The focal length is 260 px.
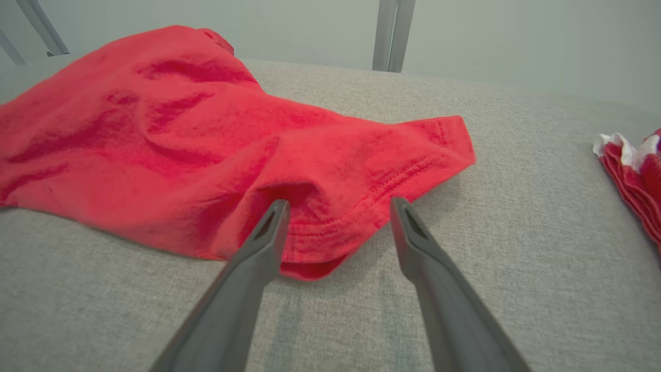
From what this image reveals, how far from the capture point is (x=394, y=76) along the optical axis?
333 mm

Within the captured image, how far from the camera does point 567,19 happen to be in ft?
1.57

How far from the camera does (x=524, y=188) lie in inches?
7.37

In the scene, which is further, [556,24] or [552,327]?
[556,24]

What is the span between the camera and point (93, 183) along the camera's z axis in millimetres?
174

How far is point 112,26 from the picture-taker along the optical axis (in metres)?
0.68

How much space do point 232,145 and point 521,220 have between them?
206mm

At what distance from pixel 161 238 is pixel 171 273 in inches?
0.81

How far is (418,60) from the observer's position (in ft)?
1.97

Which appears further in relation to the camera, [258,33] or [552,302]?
[258,33]

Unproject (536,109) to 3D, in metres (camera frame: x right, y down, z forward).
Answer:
(0.231, -0.084, 0.276)

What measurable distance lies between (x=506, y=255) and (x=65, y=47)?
121.1 cm

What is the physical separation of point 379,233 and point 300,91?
190mm

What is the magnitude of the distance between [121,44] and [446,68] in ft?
2.02

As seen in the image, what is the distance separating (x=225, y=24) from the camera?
61.9 cm

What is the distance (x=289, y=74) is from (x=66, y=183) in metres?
0.24

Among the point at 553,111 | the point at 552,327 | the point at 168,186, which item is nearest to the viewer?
the point at 552,327

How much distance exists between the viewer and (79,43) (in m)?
0.73

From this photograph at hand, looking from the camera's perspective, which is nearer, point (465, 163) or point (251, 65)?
point (465, 163)

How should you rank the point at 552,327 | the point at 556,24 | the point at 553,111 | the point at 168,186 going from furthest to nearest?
1. the point at 556,24
2. the point at 553,111
3. the point at 168,186
4. the point at 552,327

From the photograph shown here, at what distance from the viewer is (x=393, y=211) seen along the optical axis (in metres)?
0.10

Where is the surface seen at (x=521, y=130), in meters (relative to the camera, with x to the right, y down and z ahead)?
(0.184, -0.052, 0.240)

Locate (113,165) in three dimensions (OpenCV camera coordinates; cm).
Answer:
(-15.9, -1.5, 18.4)
